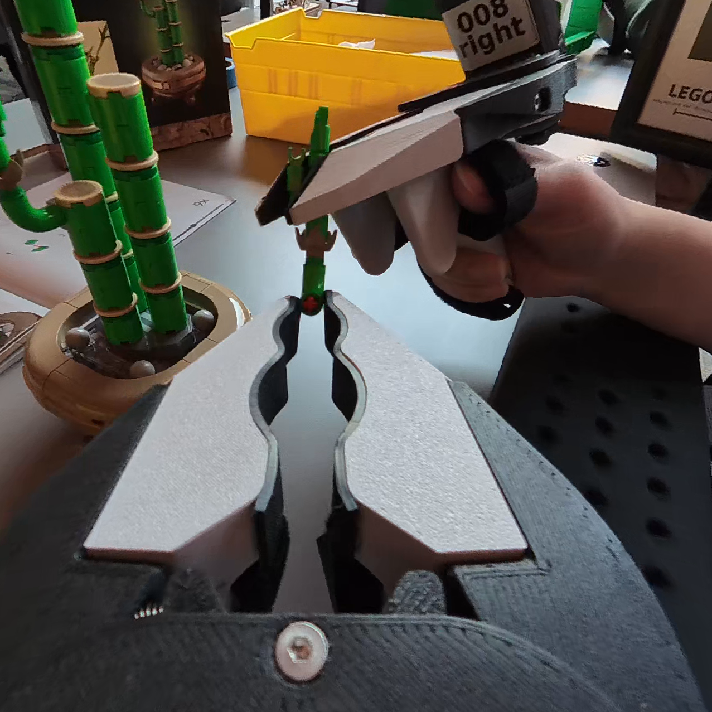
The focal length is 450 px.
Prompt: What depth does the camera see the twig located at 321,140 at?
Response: 143 millimeters

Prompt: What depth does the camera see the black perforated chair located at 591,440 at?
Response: 223 millimeters

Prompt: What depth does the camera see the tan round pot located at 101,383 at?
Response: 174 millimeters

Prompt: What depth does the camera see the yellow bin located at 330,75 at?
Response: 443 millimeters

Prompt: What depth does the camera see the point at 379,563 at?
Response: 74 millimeters

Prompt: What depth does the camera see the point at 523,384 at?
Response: 246 millimeters

